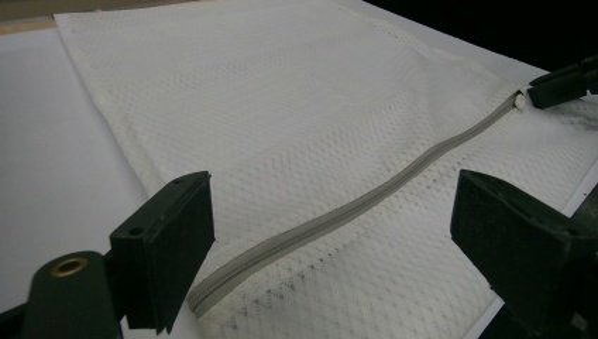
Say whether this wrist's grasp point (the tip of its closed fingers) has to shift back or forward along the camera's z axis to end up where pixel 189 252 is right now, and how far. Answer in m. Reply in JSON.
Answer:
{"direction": "back", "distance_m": 0.032}

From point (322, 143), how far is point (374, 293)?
0.394 ft

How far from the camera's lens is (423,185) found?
21.6 cm

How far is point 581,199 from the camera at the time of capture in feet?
0.708

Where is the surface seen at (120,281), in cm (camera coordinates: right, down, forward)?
(-3.7, 2.4, 6.4)

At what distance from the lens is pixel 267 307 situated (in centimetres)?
15.0

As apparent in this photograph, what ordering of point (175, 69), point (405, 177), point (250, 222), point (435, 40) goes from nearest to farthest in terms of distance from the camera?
point (250, 222) < point (405, 177) < point (175, 69) < point (435, 40)

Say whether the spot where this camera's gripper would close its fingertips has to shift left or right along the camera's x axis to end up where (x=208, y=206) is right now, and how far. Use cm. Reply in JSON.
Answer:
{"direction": "left", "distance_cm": 3.7}

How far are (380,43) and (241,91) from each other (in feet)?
0.690

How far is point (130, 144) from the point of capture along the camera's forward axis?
0.739 feet

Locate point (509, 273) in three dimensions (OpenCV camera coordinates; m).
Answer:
(0.052, 0.026, 0.075)

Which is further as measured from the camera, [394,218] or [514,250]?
[394,218]

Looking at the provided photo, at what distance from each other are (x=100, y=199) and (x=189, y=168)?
0.056m

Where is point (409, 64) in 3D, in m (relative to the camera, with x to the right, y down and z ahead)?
(0.128, -0.122, 0.355)

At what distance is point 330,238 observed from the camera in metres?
0.180

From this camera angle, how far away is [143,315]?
0.066 m

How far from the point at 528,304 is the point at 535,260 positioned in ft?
0.036

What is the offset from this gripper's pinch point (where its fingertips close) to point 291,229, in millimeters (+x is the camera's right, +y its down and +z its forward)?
(-14, 28, 69)

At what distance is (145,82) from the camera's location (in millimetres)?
286

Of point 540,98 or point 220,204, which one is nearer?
point 220,204

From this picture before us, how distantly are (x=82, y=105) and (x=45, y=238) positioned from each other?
13.4cm

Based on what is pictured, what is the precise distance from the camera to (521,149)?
0.252 metres

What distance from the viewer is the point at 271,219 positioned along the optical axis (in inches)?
7.34

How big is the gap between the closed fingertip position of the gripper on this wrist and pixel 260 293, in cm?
7.5

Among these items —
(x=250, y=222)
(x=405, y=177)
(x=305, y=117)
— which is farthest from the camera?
(x=305, y=117)

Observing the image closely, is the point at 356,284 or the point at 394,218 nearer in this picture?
the point at 356,284

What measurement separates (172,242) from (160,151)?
169 millimetres
